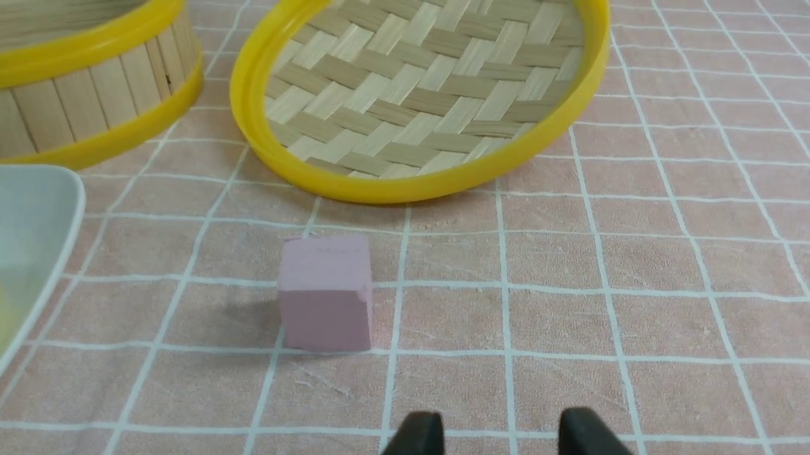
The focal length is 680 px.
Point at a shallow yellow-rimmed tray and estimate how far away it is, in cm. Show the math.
Pixel: (402, 96)
Edge pixels: (231, 101), (588, 101)
Size in the image = 588 − 231 = 357 px
True size ≈ 20.9 cm
Depth = focal length × true size / size in the image = 680 × 20.9 / 357 = 39.8 cm
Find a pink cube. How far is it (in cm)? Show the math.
Pixel: (325, 287)
Edge pixels: (323, 237), (327, 351)
Size in the image = √((327 − 323)² + (351 − 237)²) = 114 px
True size ≈ 4.8 cm
Depth = focal length × true size / size in the image = 680 × 4.8 / 114 = 28.6 cm
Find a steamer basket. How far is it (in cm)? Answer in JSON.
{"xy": [86, 63], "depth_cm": 35.4}
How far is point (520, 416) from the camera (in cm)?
26.5
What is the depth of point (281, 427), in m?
0.258
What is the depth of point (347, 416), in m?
0.262
